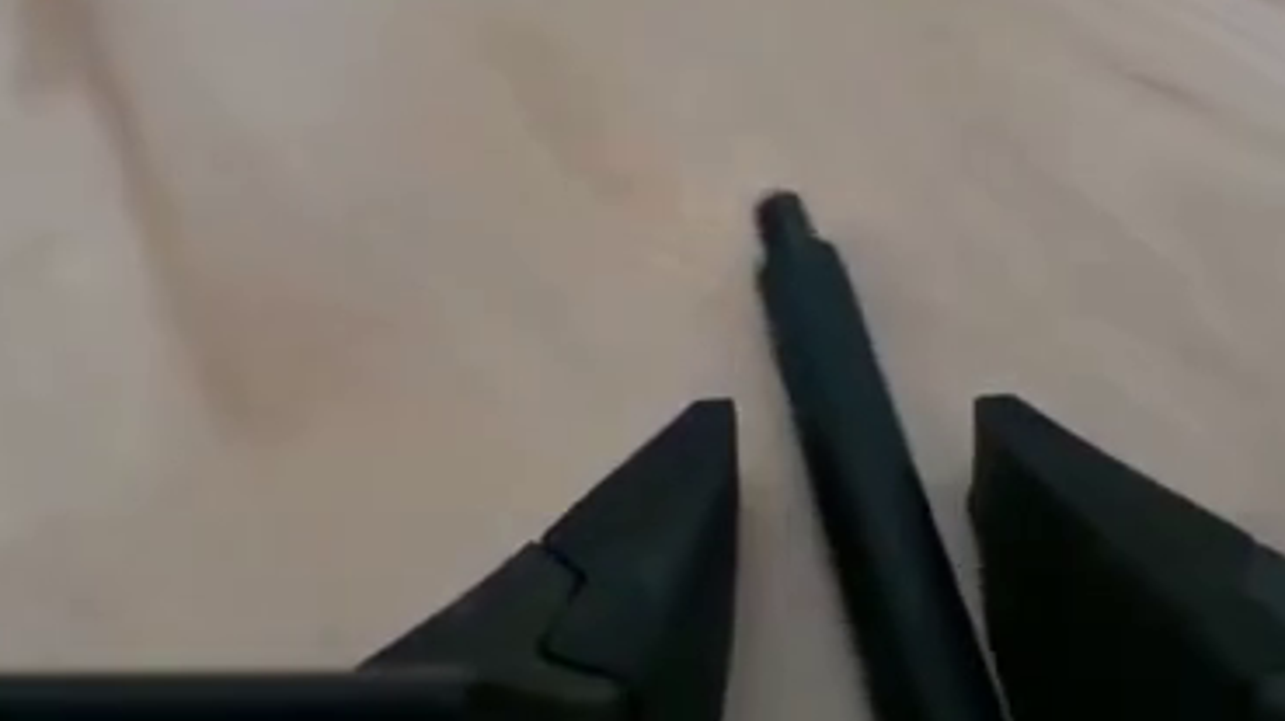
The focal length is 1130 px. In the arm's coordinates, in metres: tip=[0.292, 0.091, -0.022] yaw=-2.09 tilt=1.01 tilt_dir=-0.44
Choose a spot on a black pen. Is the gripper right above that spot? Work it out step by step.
Black pen: pixel (840, 423)
Where the gripper would land: (848, 443)
Error right in the picture ≈ -0.001 m
Error up in the picture ≈ 0.002 m
Picture right, in the arm's axes = (cos(yaw), sin(yaw)) = (cos(-2.09), sin(-2.09)) = (-0.496, -0.868)
Picture up, in the arm's axes = (-sin(yaw), cos(yaw)) = (0.868, -0.496)
Move = error right × picture right + error up × picture up = -0.001 × (-0.496, -0.868) + 0.002 × (0.868, -0.496) = (0.002, 0.000) m
Target = tip + move = (0.292, 0.091) + (0.002, 0.000) = (0.294, 0.091) m
Length of the move = √(0.002² + 0.000²) = 0.002 m
Lined up (within 0.02 m)? 0.002 < 0.02, so yes
